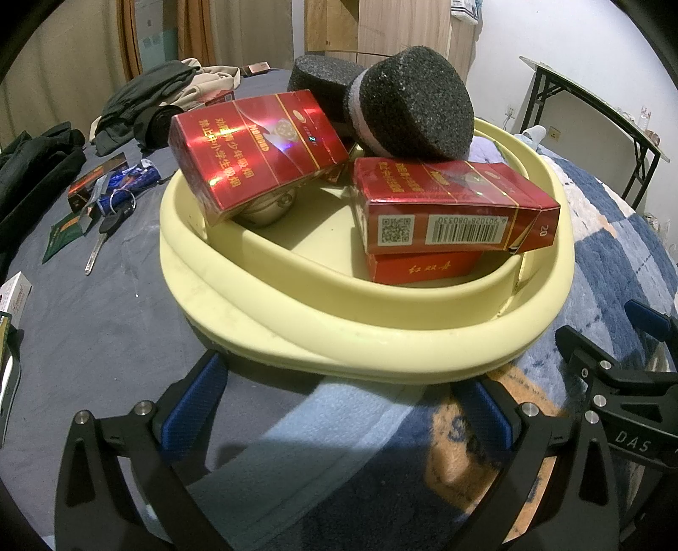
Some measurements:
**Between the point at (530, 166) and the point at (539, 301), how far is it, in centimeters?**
14.3 cm.

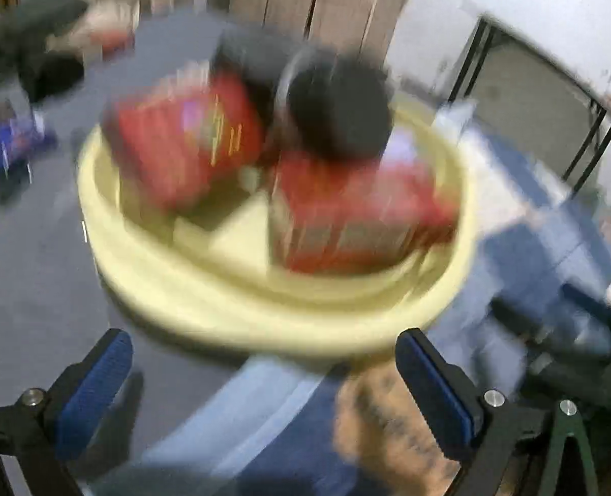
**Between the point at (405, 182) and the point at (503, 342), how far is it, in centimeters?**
12.8 cm.

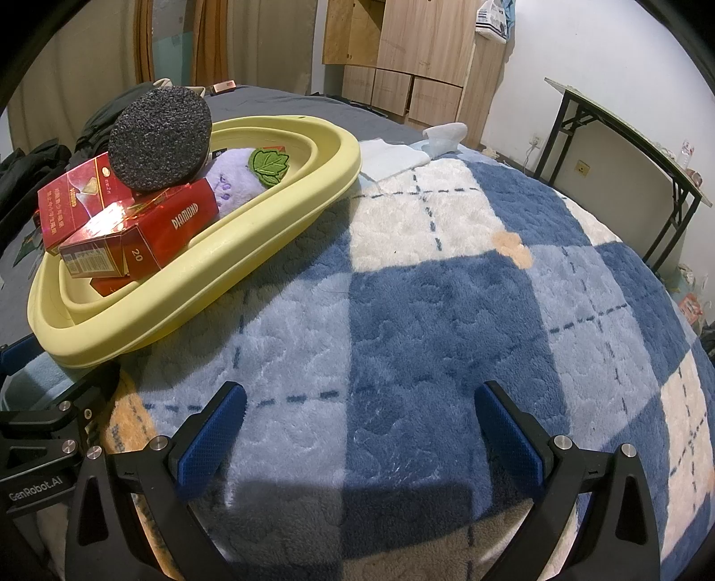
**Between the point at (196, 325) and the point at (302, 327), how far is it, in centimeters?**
5.5 cm.

